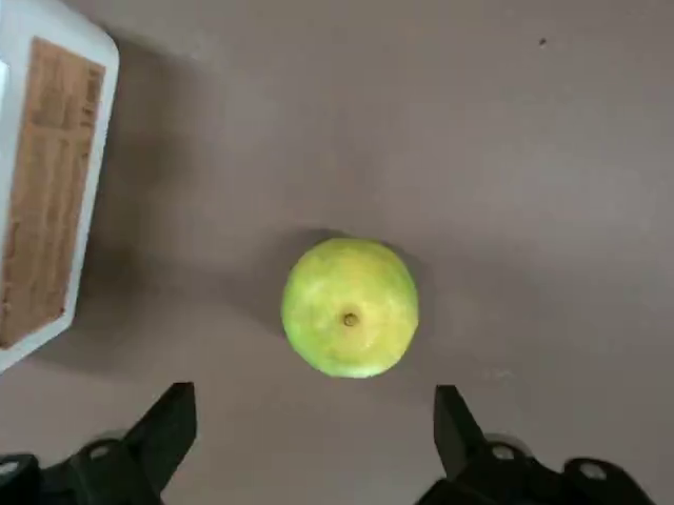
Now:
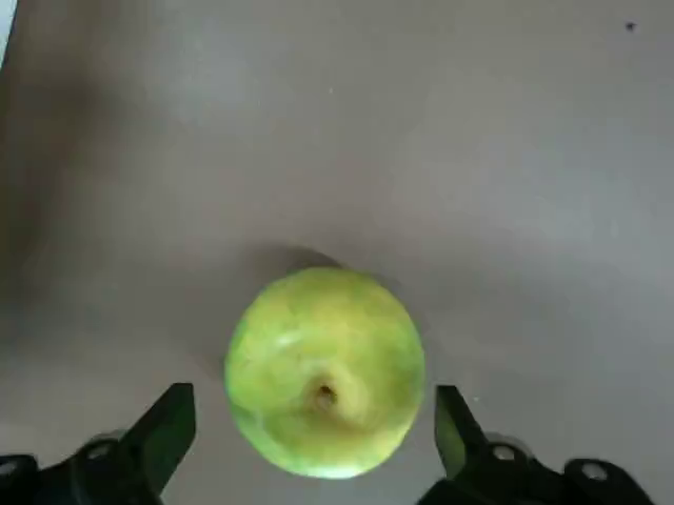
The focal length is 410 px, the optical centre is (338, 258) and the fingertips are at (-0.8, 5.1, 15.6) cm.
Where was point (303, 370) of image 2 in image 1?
[334, 302]
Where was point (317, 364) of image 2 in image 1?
[343, 298]
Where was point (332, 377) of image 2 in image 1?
[354, 306]
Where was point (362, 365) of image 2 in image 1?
[373, 297]
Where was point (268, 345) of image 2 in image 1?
[308, 287]
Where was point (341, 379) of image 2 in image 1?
[361, 307]
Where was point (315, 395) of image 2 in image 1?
[344, 318]
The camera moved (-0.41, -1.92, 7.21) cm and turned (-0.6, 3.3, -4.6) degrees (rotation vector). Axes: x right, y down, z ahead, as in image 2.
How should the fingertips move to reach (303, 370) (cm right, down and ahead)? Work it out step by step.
Match in image 1: (334, 302)
Lens distortion: small
With the camera's turn undone = (334, 302) rotated by (0.6, -3.3, 4.6) degrees = (307, 296)
Disparity in y = 296 - 370 = -74 px
Pixels from centre = 296 - 258 = 38 px
Depth = (focal length × move down - pixels from centre × move ahead) / disparity = (410 × (-1.92) - 38 × 7.21) / (-74) = (-787.2 - 273.98) / (-74) = -1061.18 / (-74) = 14.3 cm
Right of the camera = (x - centre x) × depth / focal length = (303 - 338) × 14.3 / 410 = -1.2 cm
Down from the camera = (y - centre y) × depth / focal length = (370 - 258) × 14.3 / 410 = 3.9 cm
From the fingertips = (right, down, depth) - fingertips = (-1.2, 3.9, 14.3) - (-0.8, 5.1, 15.6) = (-0.4, -1.2, -1.3) cm
Would the fingertips close on that exact spot? maybe
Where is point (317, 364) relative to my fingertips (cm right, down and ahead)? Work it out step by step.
Match in image 1: (343, 298)
Lens distortion: small
With the camera's turn undone = (343, 298) rotated by (0.6, -3.3, 4.6) degrees = (316, 293)
Disparity in y = 293 - 364 = -71 px
Pixels from centre = 293 - 258 = 35 px
Depth = (focal length × move down - pixels from centre × move ahead) / disparity = (410 × (-1.92) - 35 × 7.21) / (-71) = (-787.2 - 252.35) / (-71) = -1039.55 / (-71) = 14.6 cm
Right of the camera = (x - centre x) × depth / focal length = (317 - 338) × 14.6 / 410 = -0.7 cm
Down from the camera = (y - centre y) × depth / focal length = (364 - 258) × 14.6 / 410 = 3.8 cm
From the fingertips = (right, down, depth) - fingertips = (-0.7, 3.8, 14.6) - (-0.8, 5.1, 15.6) = (0.1, -1.3, -1.0) cm
Would the fingertips close on that exact spot? maybe
